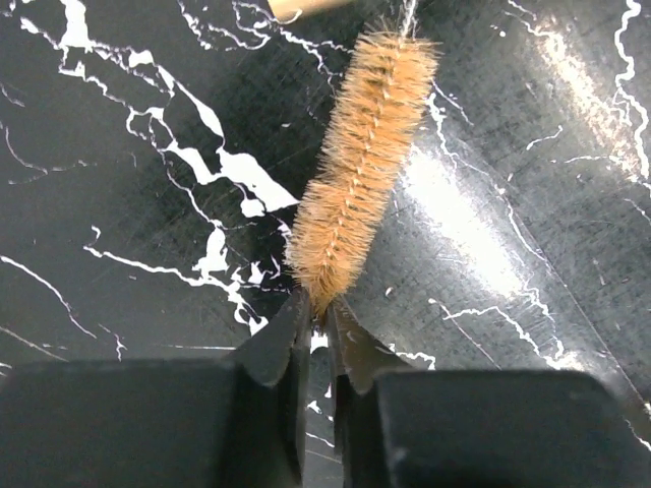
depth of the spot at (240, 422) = 47 millimetres
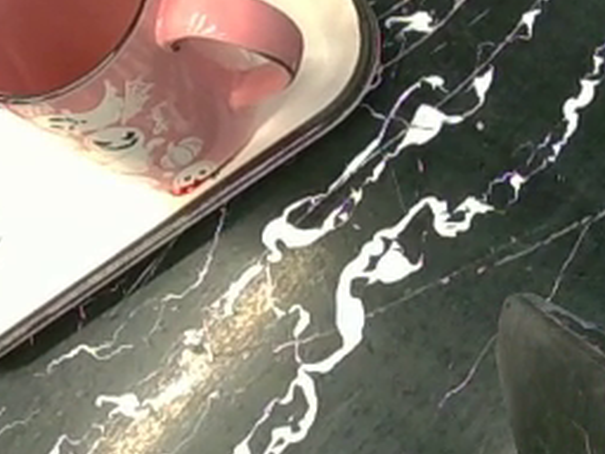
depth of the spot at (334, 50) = 404 millimetres
